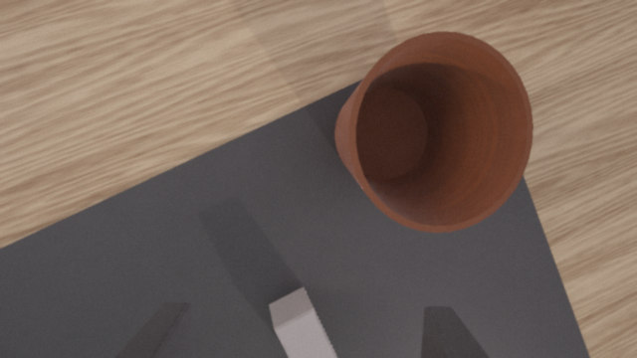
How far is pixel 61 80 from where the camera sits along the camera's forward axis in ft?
0.703

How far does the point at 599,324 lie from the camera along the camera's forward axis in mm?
299

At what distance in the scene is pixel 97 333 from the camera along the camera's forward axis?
0.754 ft

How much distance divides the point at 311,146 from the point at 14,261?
0.551 ft

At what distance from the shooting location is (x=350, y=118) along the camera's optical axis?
0.552 ft

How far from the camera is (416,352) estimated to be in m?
0.271

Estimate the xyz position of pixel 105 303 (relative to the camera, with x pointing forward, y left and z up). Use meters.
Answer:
(0.229, 0.117, -0.069)

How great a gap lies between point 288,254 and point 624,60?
0.258 metres

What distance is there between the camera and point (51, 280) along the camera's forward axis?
222 millimetres

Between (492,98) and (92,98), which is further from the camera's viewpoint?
(92,98)

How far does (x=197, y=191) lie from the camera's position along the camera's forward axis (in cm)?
23.3

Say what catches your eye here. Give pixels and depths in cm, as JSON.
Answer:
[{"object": "block", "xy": [300, 327], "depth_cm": 21.8}, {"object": "cup", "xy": [438, 131], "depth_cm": 24.2}]

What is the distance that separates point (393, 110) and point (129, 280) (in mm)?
178

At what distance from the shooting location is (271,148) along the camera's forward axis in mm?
238

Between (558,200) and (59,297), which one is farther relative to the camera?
(558,200)

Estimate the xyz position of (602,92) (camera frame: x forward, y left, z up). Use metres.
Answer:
(0.280, -0.191, 0.058)

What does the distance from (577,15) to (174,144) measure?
265 mm
